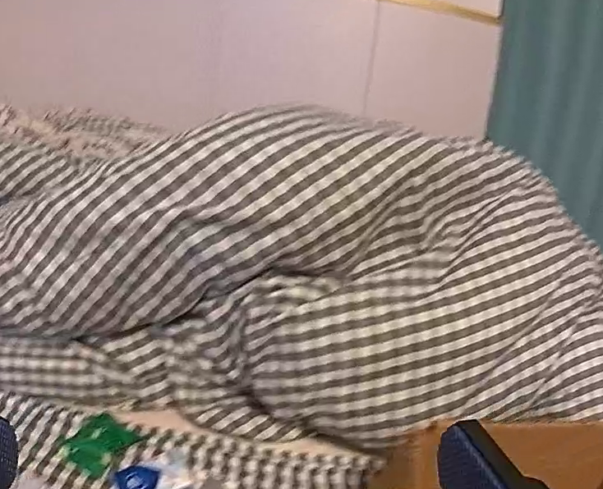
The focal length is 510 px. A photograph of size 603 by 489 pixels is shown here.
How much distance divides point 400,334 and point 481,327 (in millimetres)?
88

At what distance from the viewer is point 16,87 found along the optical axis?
1270mm

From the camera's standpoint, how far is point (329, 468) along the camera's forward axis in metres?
0.499

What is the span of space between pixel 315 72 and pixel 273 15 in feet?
0.598

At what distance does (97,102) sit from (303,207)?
1043 mm

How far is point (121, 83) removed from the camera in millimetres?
1268

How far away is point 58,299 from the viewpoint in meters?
0.480

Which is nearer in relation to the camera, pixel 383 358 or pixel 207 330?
pixel 383 358

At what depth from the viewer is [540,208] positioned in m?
0.591

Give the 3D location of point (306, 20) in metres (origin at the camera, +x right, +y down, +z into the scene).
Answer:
(0.027, -0.567, 1.203)

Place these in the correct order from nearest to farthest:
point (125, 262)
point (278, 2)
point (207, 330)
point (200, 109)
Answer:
point (125, 262)
point (207, 330)
point (278, 2)
point (200, 109)

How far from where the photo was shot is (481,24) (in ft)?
3.879

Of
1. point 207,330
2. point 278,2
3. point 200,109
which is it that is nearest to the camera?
point 207,330

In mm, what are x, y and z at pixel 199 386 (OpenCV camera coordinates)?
(-115, 162, 556)

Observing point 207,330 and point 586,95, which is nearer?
point 207,330

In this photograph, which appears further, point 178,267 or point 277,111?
point 277,111

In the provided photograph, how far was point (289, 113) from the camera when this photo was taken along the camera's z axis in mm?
545

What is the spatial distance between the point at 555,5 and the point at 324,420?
51.26 inches

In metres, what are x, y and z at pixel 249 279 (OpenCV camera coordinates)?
(-0.052, 0.035, 0.501)

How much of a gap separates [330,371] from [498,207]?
0.283 m

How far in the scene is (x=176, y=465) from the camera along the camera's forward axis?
1.451 feet

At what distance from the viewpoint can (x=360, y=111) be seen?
1285 mm

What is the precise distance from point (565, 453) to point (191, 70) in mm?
1201
